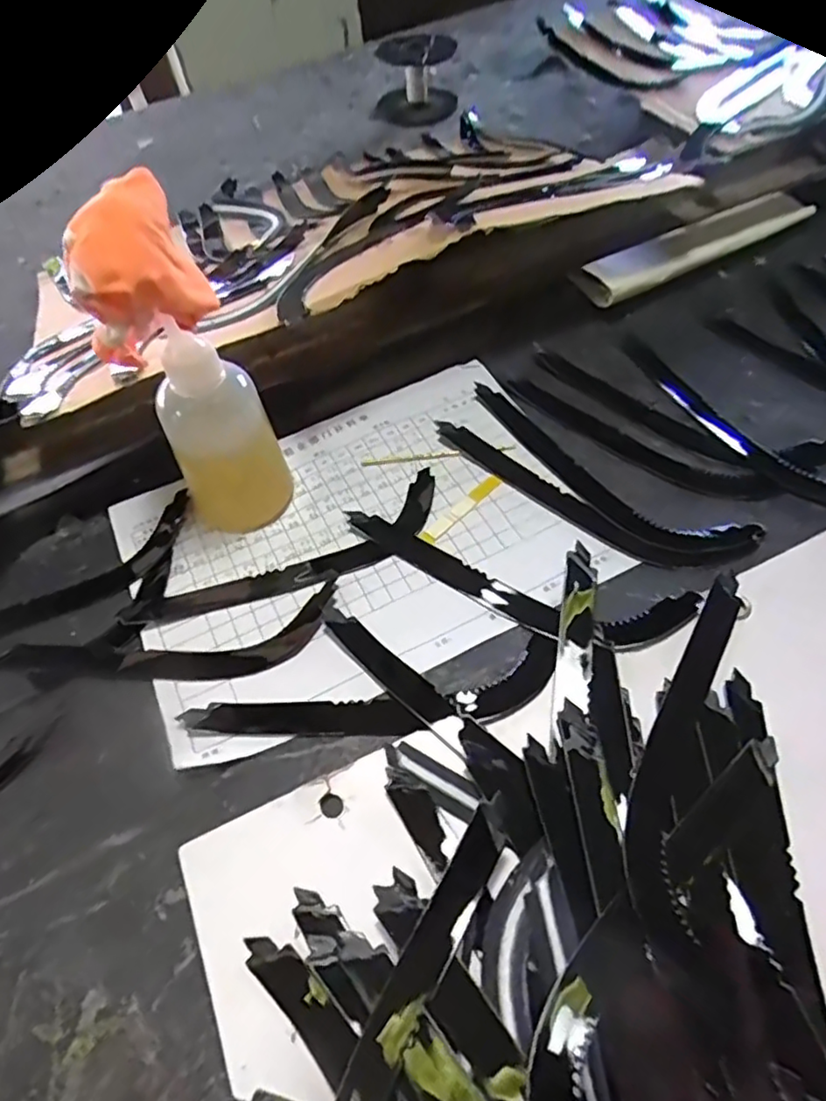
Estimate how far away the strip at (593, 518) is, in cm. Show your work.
Edges: (438, 436), (752, 554)
True size ~ 21.0 cm
Apparent size = sqrt((752 - 438)**2 + (554 - 436)**2) = 335 px
Focal length ~ 630 px
Distance from the camera = focal length * true size / apparent size = 630 * 21.0 / 335 = 39.5 cm
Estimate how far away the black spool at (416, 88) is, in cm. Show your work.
Edges: (414, 33), (414, 127)
True size ~ 10.6 cm
Apparent size = 127 - 33 = 94 px
Distance from the camera = focal length * true size / apparent size = 630 * 10.6 / 94 = 71.0 cm
